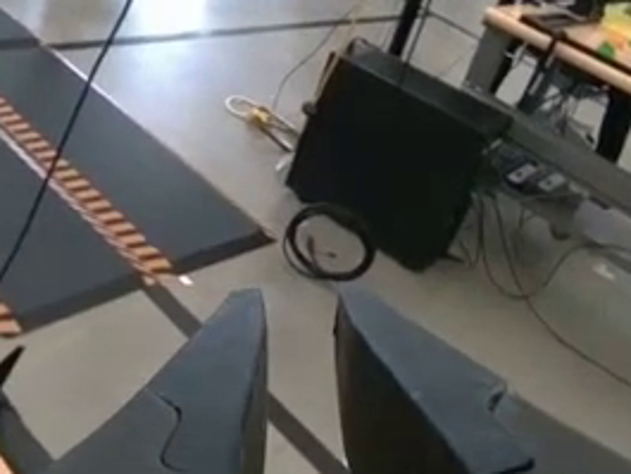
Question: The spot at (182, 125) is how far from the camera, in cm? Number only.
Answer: 302.5

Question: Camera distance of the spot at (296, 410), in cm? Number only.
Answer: 201.2

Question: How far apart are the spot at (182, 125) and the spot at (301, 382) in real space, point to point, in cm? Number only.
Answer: 133.4

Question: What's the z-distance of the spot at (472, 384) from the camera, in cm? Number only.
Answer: 7.9

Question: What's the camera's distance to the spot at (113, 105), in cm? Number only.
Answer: 297.1

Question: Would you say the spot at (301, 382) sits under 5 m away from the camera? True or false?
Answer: True.

